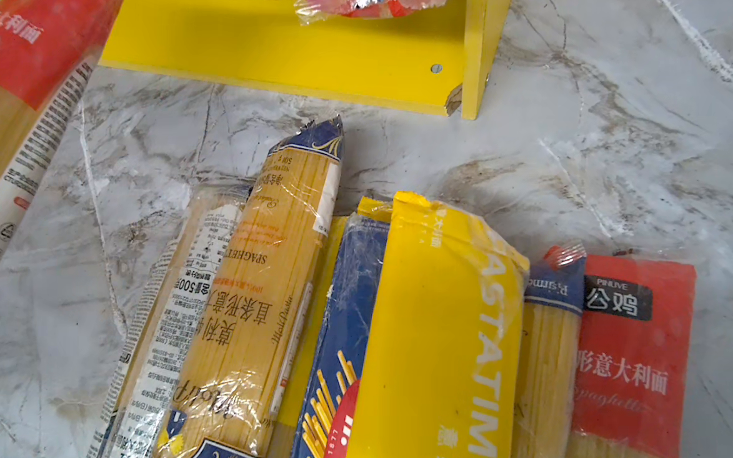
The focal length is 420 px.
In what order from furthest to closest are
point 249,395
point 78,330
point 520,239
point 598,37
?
1. point 598,37
2. point 78,330
3. point 520,239
4. point 249,395

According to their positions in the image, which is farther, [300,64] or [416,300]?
[300,64]

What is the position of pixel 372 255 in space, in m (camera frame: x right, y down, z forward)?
(0.003, 0.016, 0.263)

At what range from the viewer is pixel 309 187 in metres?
0.297

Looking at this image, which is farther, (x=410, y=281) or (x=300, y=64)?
(x=300, y=64)

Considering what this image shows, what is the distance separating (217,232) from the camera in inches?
12.66

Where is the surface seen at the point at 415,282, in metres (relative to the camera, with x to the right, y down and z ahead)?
(0.025, 0.027, 0.228)

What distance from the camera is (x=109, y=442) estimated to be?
0.269m

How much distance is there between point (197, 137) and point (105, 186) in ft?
0.351

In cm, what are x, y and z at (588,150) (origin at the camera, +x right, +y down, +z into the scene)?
(16.5, -5.4, 33.5)

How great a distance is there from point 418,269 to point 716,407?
0.190 metres

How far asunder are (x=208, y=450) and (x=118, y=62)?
431mm

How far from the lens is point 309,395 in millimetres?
242

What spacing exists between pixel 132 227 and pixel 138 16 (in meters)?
0.265

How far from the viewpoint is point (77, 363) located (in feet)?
1.110

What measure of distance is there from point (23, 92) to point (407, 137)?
0.888 ft

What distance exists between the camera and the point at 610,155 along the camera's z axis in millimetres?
331

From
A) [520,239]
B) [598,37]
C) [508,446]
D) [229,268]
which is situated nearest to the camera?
[508,446]

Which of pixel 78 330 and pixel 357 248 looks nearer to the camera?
pixel 357 248

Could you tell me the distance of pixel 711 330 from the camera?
0.898 feet

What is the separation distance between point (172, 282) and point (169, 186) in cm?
12.4

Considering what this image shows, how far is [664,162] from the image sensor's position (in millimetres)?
322

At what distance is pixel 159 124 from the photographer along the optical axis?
432 mm
